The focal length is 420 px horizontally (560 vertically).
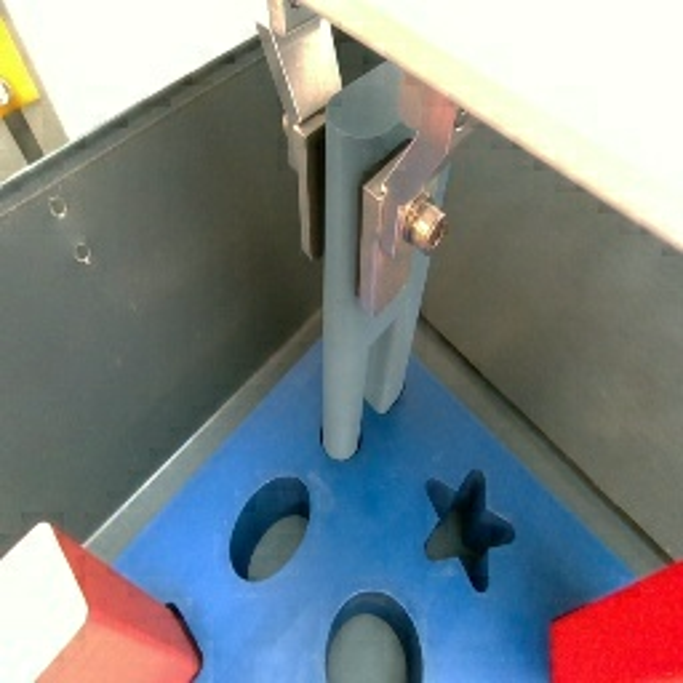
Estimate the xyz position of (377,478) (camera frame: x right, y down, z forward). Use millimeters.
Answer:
(23, 54, 218)

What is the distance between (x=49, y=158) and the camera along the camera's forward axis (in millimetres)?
184

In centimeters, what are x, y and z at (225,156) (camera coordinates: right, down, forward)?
(-6.1, -7.9, 23.5)

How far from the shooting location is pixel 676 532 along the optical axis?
0.239 m

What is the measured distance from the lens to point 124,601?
5.23 inches

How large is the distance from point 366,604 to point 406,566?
0.028 m

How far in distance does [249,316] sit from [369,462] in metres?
0.115

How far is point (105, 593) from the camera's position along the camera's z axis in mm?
122

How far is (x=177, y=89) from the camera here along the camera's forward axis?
0.684 feet

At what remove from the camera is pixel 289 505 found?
0.238 meters

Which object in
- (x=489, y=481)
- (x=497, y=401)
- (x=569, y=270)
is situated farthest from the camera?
(x=497, y=401)

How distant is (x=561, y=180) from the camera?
0.866 ft

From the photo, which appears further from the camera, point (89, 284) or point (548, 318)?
point (548, 318)

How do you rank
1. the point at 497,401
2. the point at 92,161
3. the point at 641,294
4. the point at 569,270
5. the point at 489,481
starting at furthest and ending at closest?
the point at 497,401
the point at 569,270
the point at 641,294
the point at 489,481
the point at 92,161

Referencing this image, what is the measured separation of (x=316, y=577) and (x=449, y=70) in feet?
0.586

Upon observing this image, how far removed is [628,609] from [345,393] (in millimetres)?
114

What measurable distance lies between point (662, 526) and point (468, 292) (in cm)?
15.6

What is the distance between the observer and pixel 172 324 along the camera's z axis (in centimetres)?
24.6

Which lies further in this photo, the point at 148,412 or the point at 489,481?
the point at 148,412

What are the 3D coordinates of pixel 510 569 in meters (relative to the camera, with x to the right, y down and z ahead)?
(0.085, 0.082, 0.197)

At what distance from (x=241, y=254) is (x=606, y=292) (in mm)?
227

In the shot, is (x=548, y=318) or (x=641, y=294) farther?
(x=548, y=318)

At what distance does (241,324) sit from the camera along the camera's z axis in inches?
11.01
